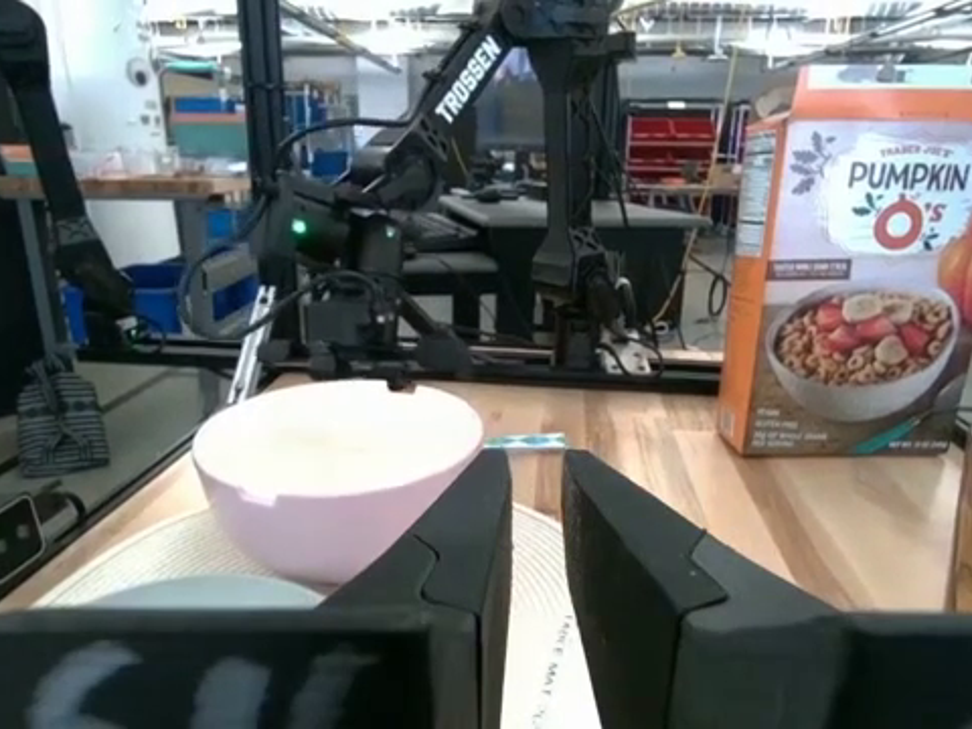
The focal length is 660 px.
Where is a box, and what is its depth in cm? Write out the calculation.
Location: (879, 169)
Edge pixels: (859, 455), (898, 68)
Size in pixels = sqrt((898 - 859)^2 + (455 - 68)^2) = 389 px
True size: about 33.7 cm
Distance from the camera = focal length * true size / size in pixels = 660 * 33.7 / 389 = 57.2 cm
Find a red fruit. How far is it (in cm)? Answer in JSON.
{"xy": [875, 327], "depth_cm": 57.8}
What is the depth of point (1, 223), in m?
2.707
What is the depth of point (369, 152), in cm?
56.9
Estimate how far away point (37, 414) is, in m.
2.604
